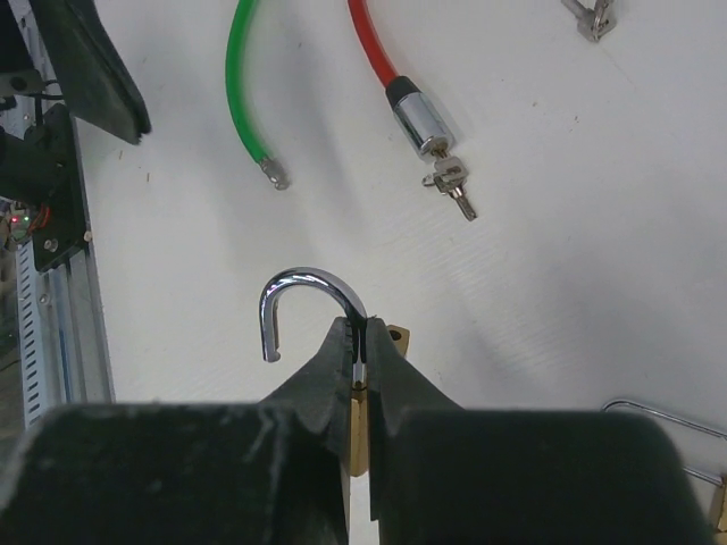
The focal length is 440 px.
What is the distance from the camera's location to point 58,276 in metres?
0.448

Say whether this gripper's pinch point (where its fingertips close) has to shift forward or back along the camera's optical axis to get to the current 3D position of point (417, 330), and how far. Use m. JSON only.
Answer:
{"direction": "forward", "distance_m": 0.128}

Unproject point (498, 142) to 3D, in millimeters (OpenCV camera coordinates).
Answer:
(85, -85, 282)

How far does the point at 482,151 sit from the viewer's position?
285 millimetres

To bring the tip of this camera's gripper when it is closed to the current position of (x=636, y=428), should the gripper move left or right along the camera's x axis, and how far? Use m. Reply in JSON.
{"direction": "right", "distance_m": 0.022}

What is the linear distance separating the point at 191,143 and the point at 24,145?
0.617 ft

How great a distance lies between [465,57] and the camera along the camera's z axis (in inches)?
12.00

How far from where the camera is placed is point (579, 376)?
0.235m

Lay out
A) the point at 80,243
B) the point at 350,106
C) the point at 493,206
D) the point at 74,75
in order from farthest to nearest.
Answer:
the point at 80,243 → the point at 350,106 → the point at 493,206 → the point at 74,75

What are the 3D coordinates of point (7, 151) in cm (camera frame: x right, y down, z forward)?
(-34.6, -12.0, 42.4)

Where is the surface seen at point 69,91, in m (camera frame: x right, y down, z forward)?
(-0.120, -0.075, 0.178)

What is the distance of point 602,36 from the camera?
26.8 cm

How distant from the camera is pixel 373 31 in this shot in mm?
334

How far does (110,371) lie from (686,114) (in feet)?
1.508

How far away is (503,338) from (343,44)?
0.262 meters

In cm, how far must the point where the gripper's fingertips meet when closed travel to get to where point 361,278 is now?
15.3

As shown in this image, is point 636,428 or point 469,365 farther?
point 469,365

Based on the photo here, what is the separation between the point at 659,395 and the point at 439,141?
187 millimetres

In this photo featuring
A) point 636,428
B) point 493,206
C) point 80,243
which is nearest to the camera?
point 636,428

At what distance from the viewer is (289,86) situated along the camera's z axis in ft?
1.208

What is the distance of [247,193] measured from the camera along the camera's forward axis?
361 millimetres

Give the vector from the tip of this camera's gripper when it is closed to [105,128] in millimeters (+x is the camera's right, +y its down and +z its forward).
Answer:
(-101, -75, 23)

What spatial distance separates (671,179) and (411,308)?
16.1 cm

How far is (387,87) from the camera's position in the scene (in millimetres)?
305

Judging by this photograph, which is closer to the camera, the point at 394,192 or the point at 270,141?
the point at 394,192

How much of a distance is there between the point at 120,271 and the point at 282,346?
0.196 metres
